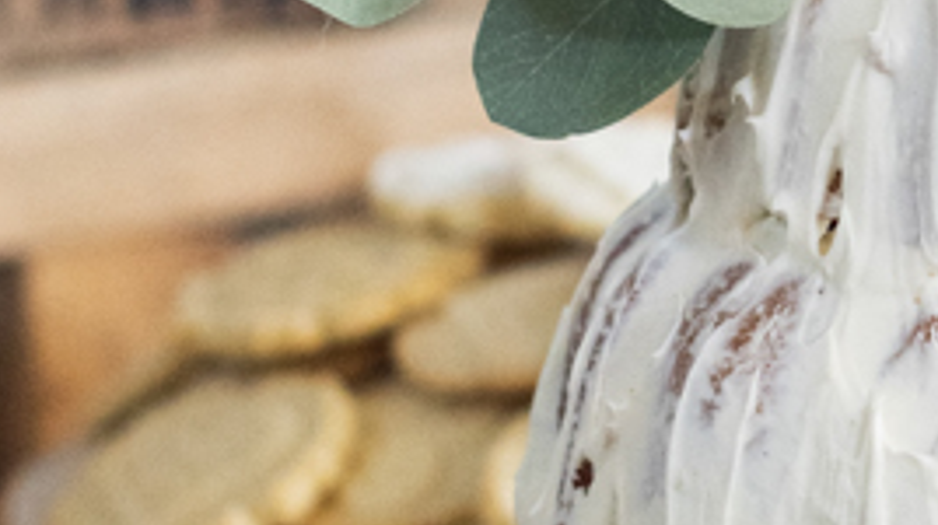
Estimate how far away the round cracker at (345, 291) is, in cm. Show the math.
Opposite edges: (171, 328), (478, 248)
Actual size ≈ 9.9 cm
Size in pixels = √((478 - 171)² + (328 - 248)²) = 317 px
Focal length ≈ 4210 px
Depth = focal length · actual size / size in pixels = 4210 · 9.9 / 317 = 131.5 cm
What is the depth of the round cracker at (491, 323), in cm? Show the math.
Opposite edges: (396, 370), (589, 255)
Actual size ≈ 6.8 cm
Size in pixels = √((589 - 396)² + (370 - 255)²) = 225 px
Depth = focal length · actual size / size in pixels = 4210 · 6.8 / 225 = 127.2 cm
